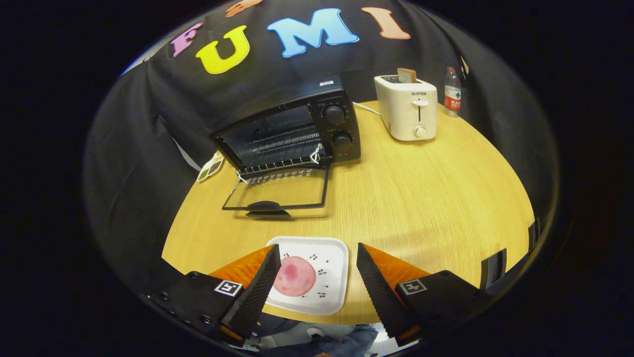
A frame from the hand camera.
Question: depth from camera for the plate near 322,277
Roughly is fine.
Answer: 19 centimeters

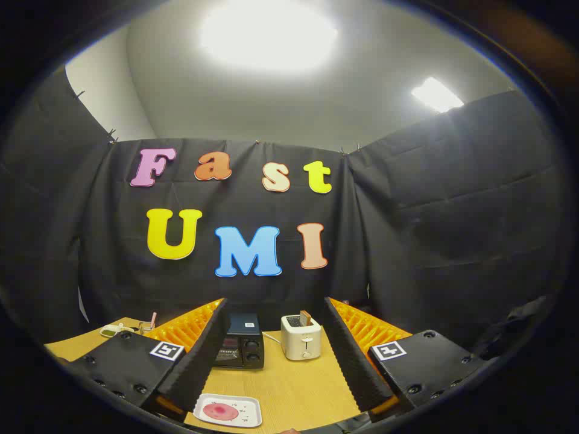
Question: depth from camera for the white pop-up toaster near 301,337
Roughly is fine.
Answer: 51 centimeters

